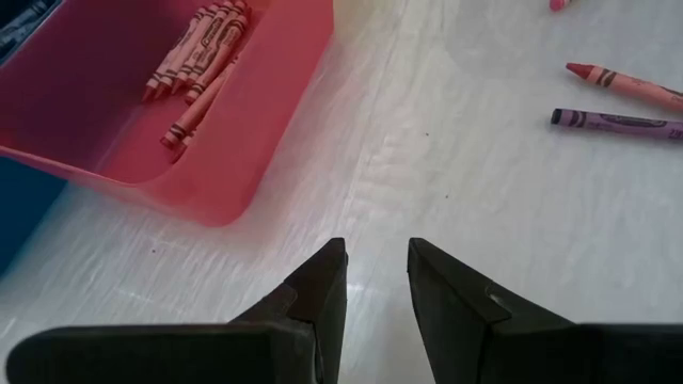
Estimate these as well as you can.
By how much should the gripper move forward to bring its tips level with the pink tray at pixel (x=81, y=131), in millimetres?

about 110 millimeters

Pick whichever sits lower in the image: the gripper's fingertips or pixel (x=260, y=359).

pixel (x=260, y=359)

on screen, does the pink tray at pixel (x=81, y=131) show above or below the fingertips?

above

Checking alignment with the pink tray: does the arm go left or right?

left

